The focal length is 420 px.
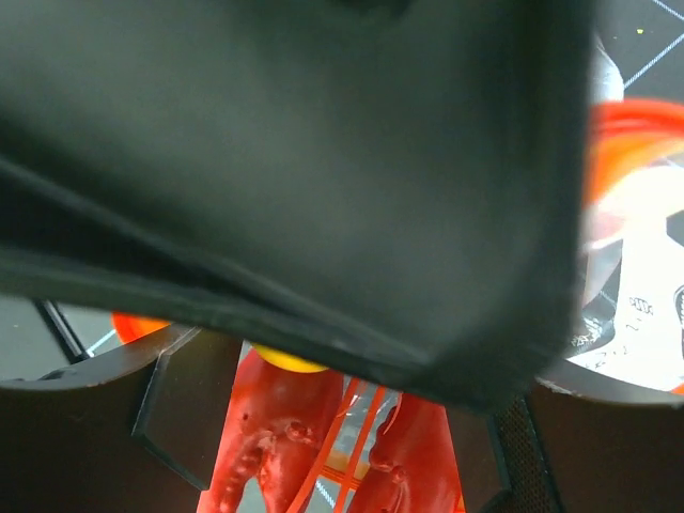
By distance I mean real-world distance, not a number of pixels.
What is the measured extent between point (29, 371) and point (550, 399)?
0.333 m

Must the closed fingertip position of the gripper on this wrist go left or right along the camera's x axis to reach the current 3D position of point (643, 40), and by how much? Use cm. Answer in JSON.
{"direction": "right", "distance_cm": 23.5}

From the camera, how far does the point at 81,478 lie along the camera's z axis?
6.3 centimetres

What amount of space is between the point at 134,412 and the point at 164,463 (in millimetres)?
19

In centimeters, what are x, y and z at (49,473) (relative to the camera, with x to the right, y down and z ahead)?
(-4.0, 3.0, 5.7)

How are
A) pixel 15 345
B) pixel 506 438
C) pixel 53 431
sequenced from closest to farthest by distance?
1. pixel 53 431
2. pixel 506 438
3. pixel 15 345

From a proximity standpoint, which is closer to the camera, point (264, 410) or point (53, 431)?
point (53, 431)

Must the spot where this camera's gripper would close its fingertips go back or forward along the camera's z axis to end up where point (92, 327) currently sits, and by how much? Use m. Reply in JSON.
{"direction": "forward", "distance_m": 0.141}

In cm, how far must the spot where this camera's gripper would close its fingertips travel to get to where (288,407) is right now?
3.7

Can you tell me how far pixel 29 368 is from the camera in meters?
0.283

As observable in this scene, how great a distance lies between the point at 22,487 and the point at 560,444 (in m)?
0.074

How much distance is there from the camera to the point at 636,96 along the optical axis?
1.011 feet

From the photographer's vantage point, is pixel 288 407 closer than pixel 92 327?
Yes

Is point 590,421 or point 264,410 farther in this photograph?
point 264,410

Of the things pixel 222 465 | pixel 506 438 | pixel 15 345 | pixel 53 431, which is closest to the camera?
pixel 53 431

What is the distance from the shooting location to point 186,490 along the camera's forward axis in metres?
0.098

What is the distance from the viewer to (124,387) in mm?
70

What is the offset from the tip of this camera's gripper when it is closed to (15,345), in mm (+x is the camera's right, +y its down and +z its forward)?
(-225, 44, 138)

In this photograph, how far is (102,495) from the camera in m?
0.069

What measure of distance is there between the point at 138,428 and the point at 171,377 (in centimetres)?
1.4

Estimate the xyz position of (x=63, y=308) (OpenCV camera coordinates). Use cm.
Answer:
(-20.0, 3.7, 29.7)

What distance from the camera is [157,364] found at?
83 mm

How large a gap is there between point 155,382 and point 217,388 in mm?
40

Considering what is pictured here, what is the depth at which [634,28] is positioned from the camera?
12.78 inches

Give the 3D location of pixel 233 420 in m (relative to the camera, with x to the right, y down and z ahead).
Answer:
(-0.034, 0.051, 0.130)

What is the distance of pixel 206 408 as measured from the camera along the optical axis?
4.33 inches

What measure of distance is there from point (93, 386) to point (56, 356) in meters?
0.274
